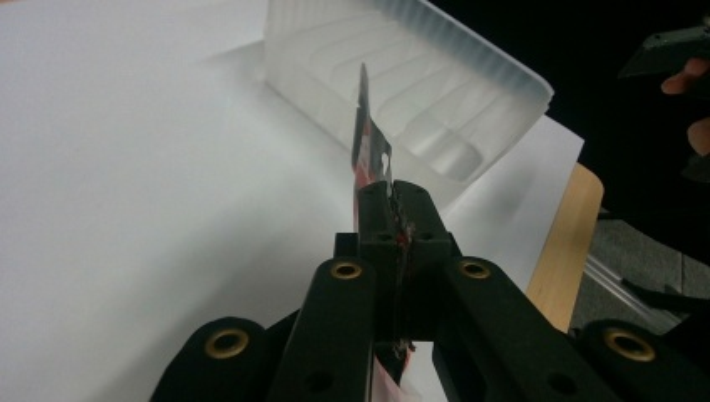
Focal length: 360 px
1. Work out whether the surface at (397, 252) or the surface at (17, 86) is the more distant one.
The surface at (17, 86).
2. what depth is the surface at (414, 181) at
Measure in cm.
28.6 cm.
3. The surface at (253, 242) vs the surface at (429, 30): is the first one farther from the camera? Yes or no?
No.
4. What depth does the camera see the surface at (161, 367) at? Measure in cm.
19.1 cm.
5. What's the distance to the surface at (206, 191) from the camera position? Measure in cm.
26.2 cm.
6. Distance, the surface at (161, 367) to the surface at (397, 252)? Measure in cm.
17.4 cm.
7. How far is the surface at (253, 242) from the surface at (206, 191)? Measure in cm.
5.3 cm.
